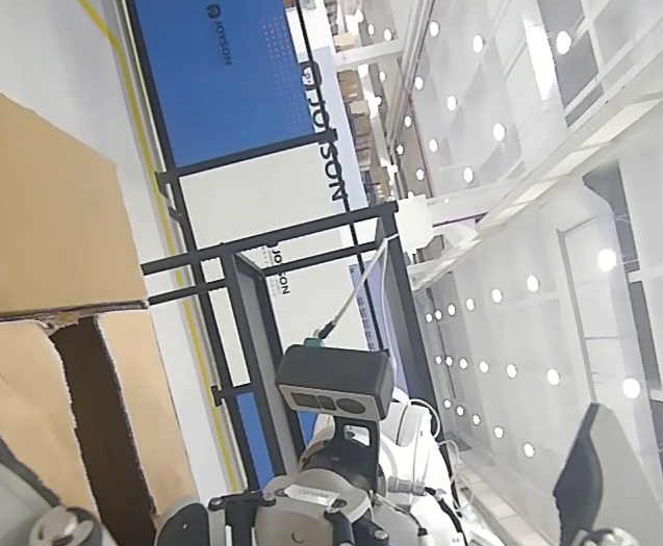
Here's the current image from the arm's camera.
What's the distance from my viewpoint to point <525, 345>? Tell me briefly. Around 6.29 m.
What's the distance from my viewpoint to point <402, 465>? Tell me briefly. Around 0.37 m.
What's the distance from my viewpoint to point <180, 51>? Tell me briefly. Around 3.44 m.
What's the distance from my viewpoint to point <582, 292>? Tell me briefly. Around 5.54 m.
